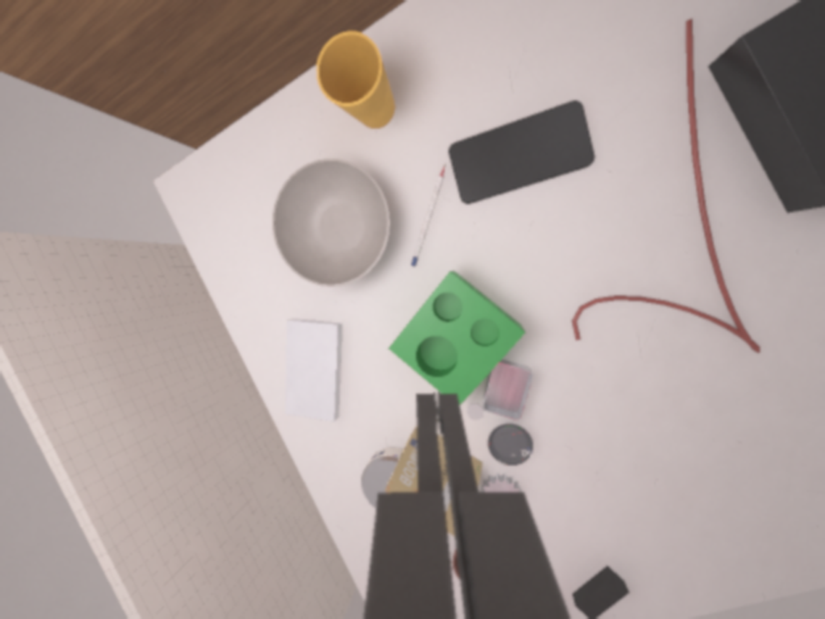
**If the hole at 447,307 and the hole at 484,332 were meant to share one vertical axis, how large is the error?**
0.051 m.

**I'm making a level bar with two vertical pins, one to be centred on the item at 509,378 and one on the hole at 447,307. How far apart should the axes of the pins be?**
0.131 m.

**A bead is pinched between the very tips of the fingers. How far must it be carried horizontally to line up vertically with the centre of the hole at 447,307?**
0.026 m.

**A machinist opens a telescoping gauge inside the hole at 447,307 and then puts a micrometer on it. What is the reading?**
0.035 m.

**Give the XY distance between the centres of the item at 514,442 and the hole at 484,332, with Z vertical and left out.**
0.160 m.

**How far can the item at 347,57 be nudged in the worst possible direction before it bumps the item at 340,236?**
0.049 m.

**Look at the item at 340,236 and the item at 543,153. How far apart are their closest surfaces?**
0.091 m.

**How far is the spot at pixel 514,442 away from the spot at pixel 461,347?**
0.164 m.

